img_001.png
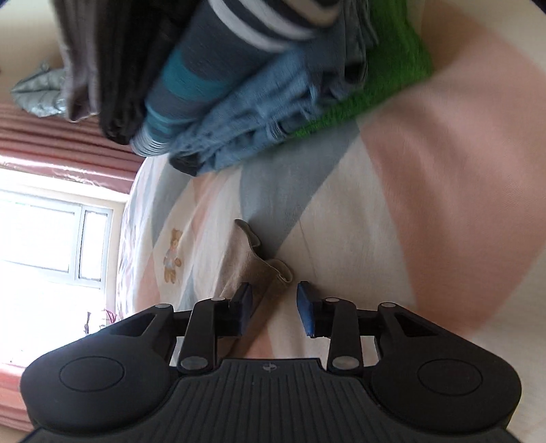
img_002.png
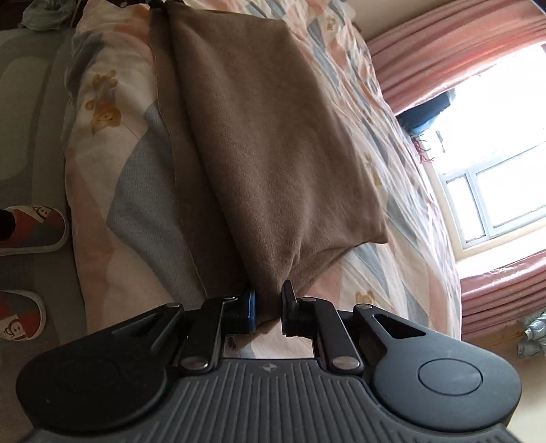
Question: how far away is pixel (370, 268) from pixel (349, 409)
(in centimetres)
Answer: about 29.4 centimeters

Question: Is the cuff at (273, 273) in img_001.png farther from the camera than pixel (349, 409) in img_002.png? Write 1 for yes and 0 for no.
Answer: 1

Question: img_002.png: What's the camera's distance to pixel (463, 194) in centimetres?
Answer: about 227.5 centimeters

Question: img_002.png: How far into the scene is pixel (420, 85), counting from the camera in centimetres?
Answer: about 148.5 centimeters

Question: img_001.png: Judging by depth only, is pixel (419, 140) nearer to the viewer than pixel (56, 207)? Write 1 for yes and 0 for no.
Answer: 1

